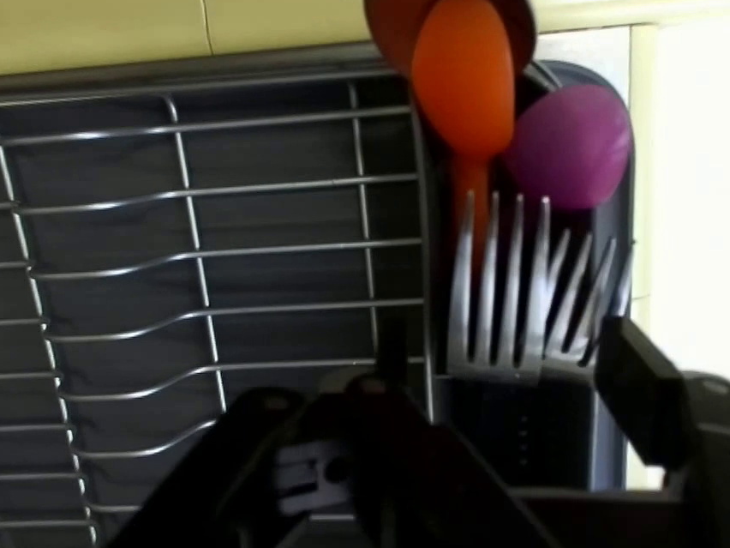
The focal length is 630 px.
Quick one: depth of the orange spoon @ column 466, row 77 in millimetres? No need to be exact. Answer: 162 millimeters
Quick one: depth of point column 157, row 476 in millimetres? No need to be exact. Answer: 353 millimeters
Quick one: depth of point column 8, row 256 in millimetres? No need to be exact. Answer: 334 millimeters
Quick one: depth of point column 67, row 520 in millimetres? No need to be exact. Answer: 370 millimeters
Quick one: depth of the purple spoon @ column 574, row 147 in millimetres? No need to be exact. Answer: 166 millimeters
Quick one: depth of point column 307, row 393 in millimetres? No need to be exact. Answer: 333 millimeters
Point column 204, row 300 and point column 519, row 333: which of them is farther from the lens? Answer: point column 204, row 300
